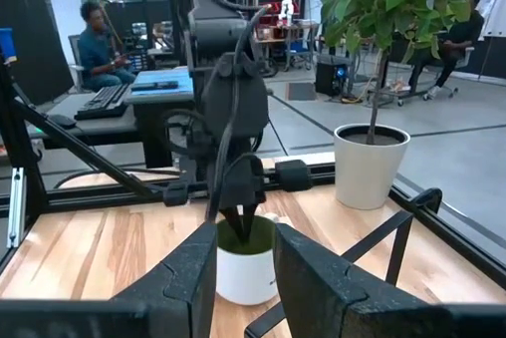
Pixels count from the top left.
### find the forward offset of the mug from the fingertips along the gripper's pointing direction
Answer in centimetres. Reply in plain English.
Approximately 22.7 cm.

